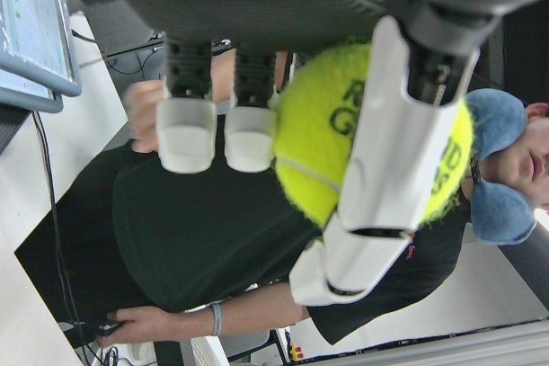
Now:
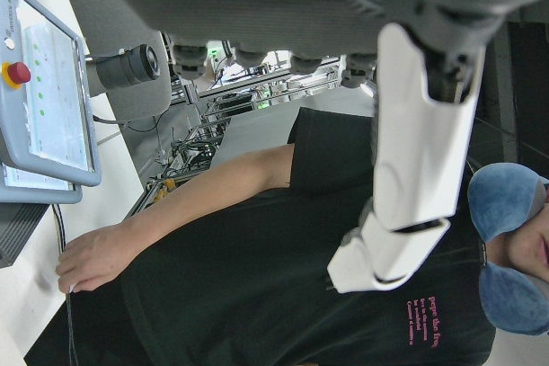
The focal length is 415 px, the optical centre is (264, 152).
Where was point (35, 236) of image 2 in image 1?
[18, 141]
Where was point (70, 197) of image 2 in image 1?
[50, 105]
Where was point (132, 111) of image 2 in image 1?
[114, 38]
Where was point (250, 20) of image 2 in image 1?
on the gripper
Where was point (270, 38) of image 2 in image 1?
on the gripper
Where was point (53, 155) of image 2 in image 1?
[31, 58]
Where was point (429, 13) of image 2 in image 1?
on the gripper
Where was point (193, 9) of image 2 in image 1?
on the gripper
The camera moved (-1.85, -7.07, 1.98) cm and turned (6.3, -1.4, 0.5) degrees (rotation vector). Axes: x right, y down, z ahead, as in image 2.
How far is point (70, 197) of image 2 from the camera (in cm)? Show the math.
In image 1: (50, 105)
Lens distortion: small
Without the rotation = (50, 105) rotated by (-6.3, 1.4, -0.5) degrees = (64, 153)
Parallax in y = 153 - 197 = -44 px
Pixels from centre = 153 - 152 = 1 px
Depth = (focal length · move down - pixels from centre · move ahead) / parallax = (415 · (-7.07) - 1 · 1.98) / (-44) = (-2934.05 - 1.98) / (-44) = -2936.03 / (-44) = 66.7 cm
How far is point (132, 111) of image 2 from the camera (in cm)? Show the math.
In image 1: (114, 38)
Lens distortion: small
Without the rotation = (114, 38) rotated by (-6.3, 1.4, -0.5) degrees = (128, 88)
Parallax in y = 88 - 111 = -23 px
Pixels from centre = 88 - 152 = -64 px
Depth = (focal length · move down - pixels from centre · move ahead) / parallax = (415 · (-7.07) - (-64) · 1.98) / (-23) = (-2934.05 - (-126.72)) / (-23) = -2807.33 / (-23) = 122.1 cm
